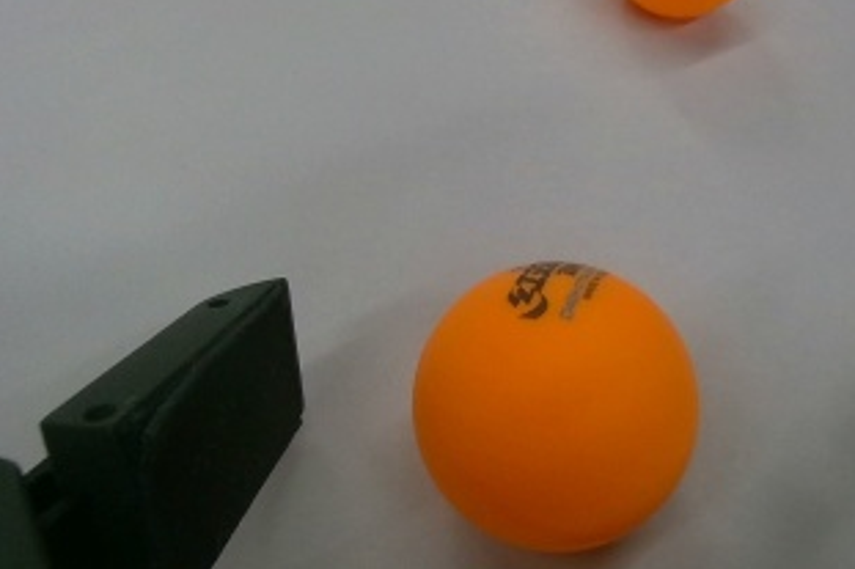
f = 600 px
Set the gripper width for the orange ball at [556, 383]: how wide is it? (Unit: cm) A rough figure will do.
The true width of the orange ball at [556, 383] is 4 cm.
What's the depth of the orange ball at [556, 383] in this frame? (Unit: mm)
The z-distance from the camera to the orange ball at [556, 383] is 69 mm.
